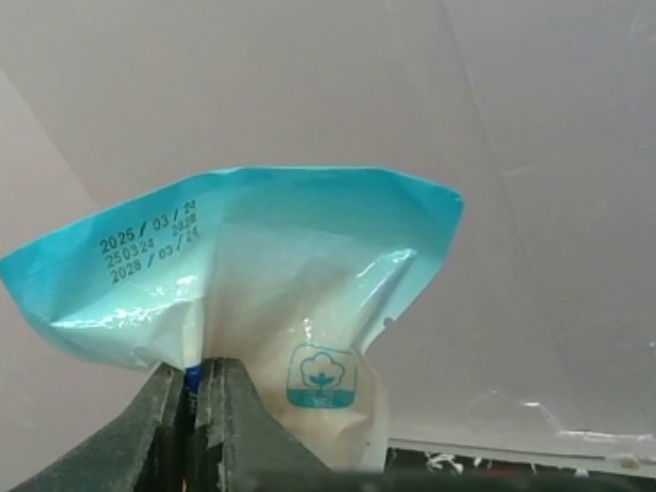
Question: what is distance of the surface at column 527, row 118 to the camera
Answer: 44.8 centimetres

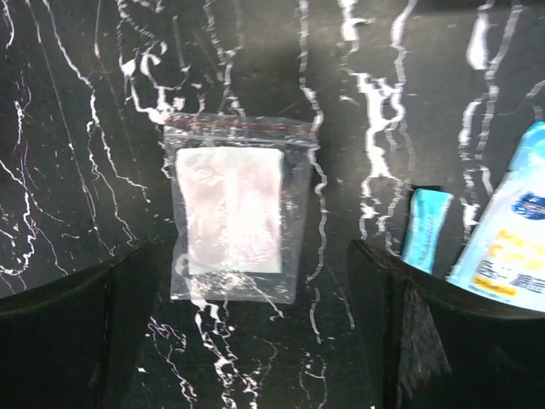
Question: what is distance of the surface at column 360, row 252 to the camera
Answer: 13.0 centimetres

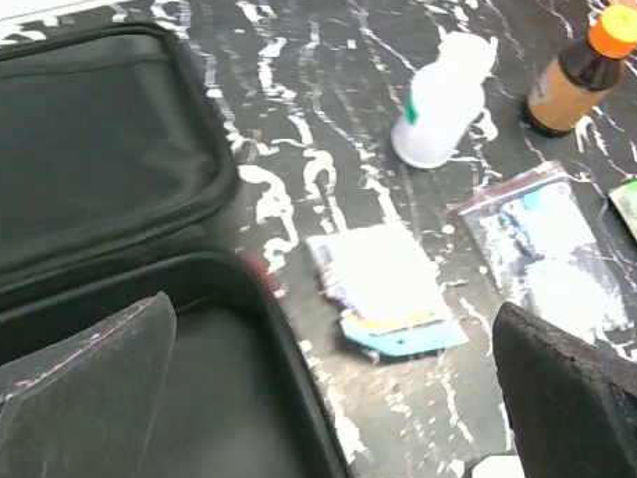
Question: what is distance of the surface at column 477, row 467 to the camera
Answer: 31.5 centimetres

